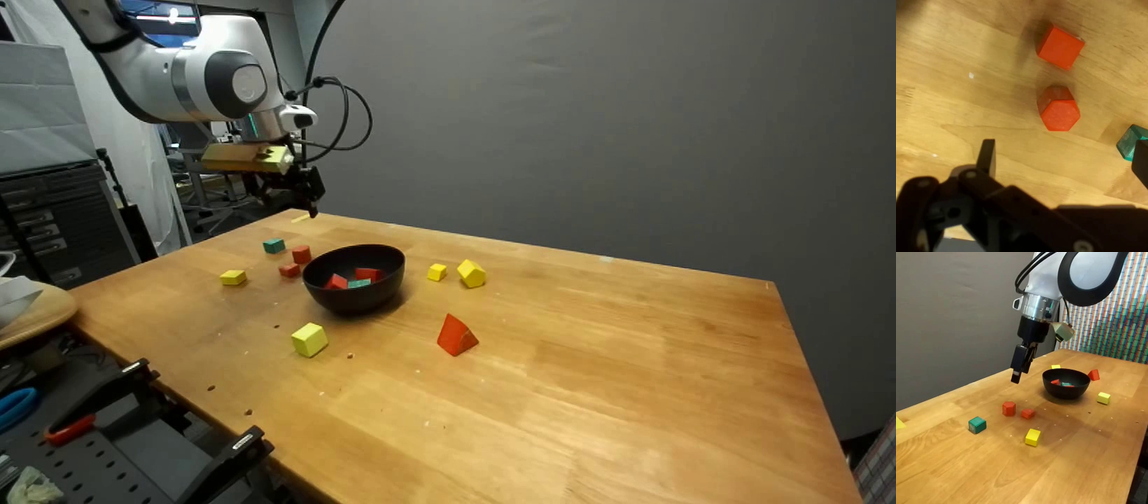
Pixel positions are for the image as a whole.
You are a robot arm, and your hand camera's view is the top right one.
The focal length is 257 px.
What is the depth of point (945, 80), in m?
0.24
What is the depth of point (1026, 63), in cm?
24.0
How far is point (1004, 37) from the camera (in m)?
0.23
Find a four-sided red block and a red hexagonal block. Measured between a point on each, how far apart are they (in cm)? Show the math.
Four-sided red block: at (1062, 48), depth ≈ 21.7 cm
Red hexagonal block: at (1059, 112), depth ≈ 23.7 cm
Difference across the image ≈ 5.3 cm
Depth difference = 23.7 - 21.7 = 2.0 cm
Straight-line distance = √(difference across the image² + depth difference²) = √(5.3² + 2.0²) = 5.7 cm
